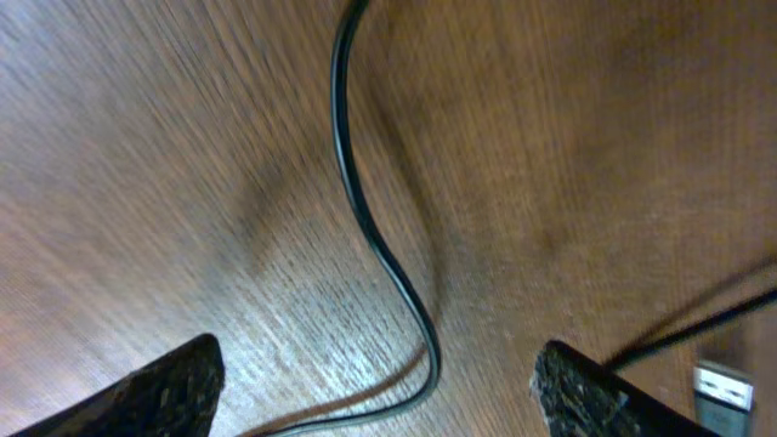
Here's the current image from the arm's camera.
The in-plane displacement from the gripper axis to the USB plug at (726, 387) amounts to 11 centimeters to the right and 4 centimeters down.
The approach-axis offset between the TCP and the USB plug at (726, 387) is 2 centimeters.
